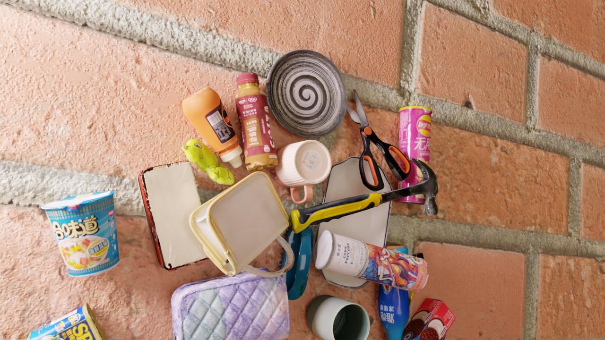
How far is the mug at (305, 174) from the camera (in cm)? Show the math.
Edges: (327, 148), (291, 199)
Real size parallel to the image plane ≈ 11.5 cm
Apparent size = sqrt((327 - 291)^2 + (199 - 148)^2) = 62 px
Focal length ≈ 430 px
Depth = focal length * real size / apparent size = 430 * 11.5 / 62 = 79.8 cm
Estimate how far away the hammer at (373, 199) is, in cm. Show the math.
Edges: (290, 212), (437, 193)
Real size parallel to the image plane ≈ 28.4 cm
Apparent size = sqrt((437 - 290)^2 + (212 - 193)^2) = 148 px
Depth = focal length * real size / apparent size = 430 * 28.4 / 148 = 82.5 cm
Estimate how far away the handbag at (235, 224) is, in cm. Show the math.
Edges: (226, 188), (278, 276)
Real size parallel to the image plane ≈ 17.0 cm
Apparent size = sqrt((278 - 226)^2 + (276 - 188)^2) = 102 px
Depth = focal length * real size / apparent size = 430 * 17.0 / 102 = 71.7 cm
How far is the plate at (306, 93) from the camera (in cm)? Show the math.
Edges: (306, 49), (306, 137)
Real size parallel to the image plane ≈ 17.5 cm
Apparent size = 137 - 49 = 88 px
Depth = focal length * real size / apparent size = 430 * 17.5 / 88 = 85.5 cm
